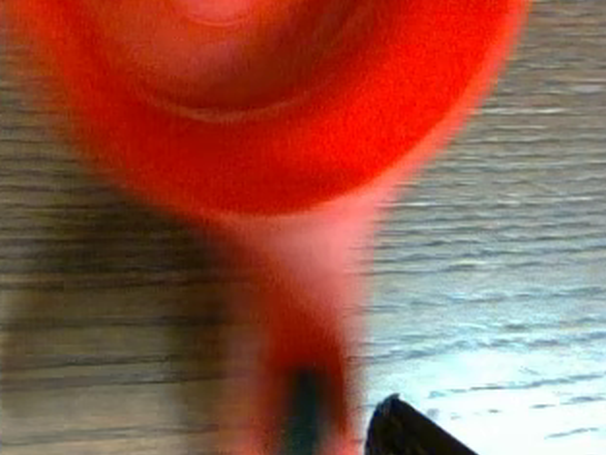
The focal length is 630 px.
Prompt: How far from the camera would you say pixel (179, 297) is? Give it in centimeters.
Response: 10.1 cm, roughly.

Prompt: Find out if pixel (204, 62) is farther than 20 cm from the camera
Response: no

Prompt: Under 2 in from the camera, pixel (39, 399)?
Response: no

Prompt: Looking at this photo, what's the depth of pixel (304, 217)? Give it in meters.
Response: The camera is 0.104 m from pixel (304, 217).

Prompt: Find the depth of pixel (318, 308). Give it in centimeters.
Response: It's roughly 10.8 cm from the lens.

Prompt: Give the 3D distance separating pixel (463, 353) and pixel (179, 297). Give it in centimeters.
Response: 5.2 cm or so.

